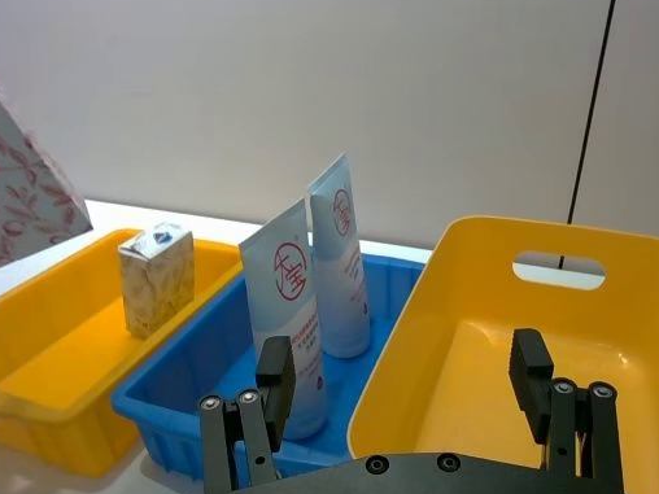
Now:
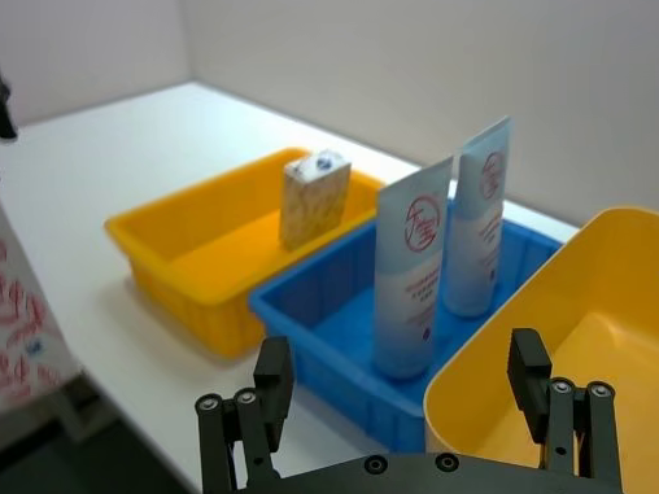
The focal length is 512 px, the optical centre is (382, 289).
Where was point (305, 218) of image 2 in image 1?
[154, 298]
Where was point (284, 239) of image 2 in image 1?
[134, 327]
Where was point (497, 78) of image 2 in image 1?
[318, 125]
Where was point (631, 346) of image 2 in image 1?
[506, 342]
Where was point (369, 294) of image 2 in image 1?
[245, 361]
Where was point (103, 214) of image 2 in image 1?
out of view
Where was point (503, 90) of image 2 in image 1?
[326, 135]
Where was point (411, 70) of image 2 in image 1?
[231, 131]
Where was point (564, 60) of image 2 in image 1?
[376, 99]
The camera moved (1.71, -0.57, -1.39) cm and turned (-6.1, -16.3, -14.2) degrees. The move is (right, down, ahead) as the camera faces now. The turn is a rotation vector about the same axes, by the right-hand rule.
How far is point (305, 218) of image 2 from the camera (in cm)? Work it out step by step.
Match in image 1: (154, 298)
Lens distortion: small
Corrected for the turn = (154, 298) rotated by (6.1, 16.3, 14.2) degrees = (321, 210)
Parallax in x = 321 - 305 = 16 px
Pixels from centre = 321 - 382 = -61 px
Depth = (focal length * move right - pixels from centre * move ahead) / parallax = (512 * 1.71 - (-61) * (-1.39)) / 16 = (875.52 - 84.79) / 16 = 790.73 / 16 = 49.4 cm
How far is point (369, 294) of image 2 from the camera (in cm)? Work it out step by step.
Match in image 1: (245, 361)
Lens distortion: small
Corrected for the turn = (245, 361) rotated by (6.1, 16.3, 14.2) degrees = (387, 288)
Parallax in x = 387 - 369 = 18 px
Pixels from centre = 387 - 382 = 5 px
Depth = (focal length * move right - pixels from centre * move ahead) / parallax = (512 * 1.71 - 5 * (-1.39)) / 18 = (875.52 - (-6.95)) / 18 = 882.47 / 18 = 49.0 cm
